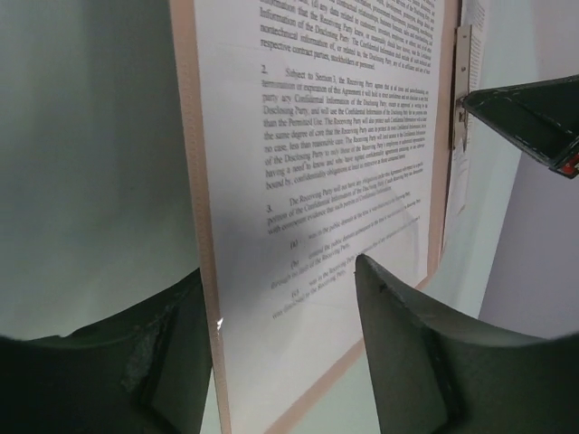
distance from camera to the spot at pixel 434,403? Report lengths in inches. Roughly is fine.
The spot at pixel 434,403 sits about 3 in away.

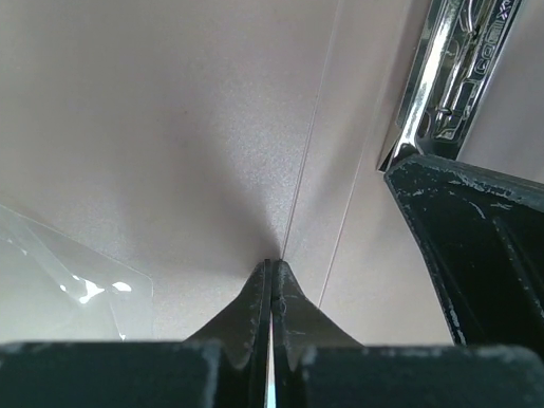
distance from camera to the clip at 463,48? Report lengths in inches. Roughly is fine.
The clip at 463,48 sits about 5 in away.

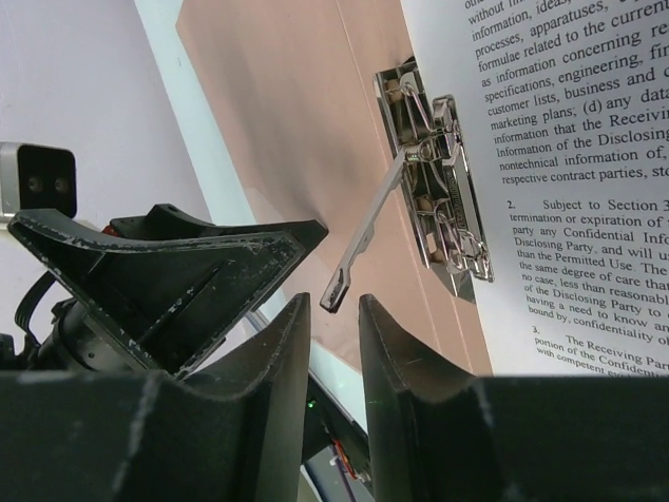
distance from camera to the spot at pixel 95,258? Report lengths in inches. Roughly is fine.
The spot at pixel 95,258 sits about 7 in away.

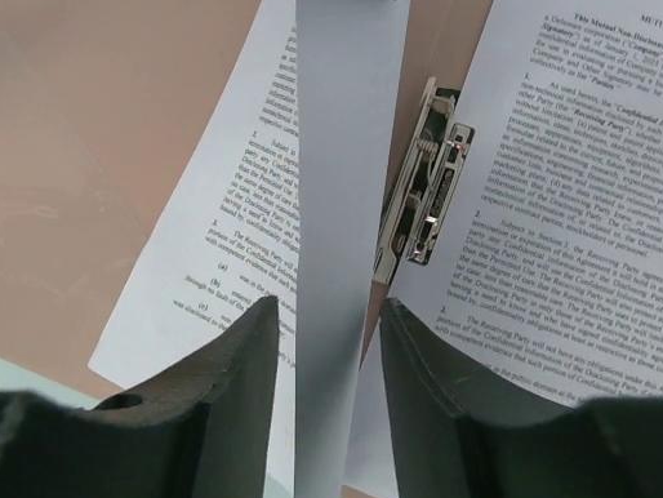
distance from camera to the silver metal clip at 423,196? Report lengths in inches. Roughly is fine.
The silver metal clip at 423,196 sits about 9 in away.

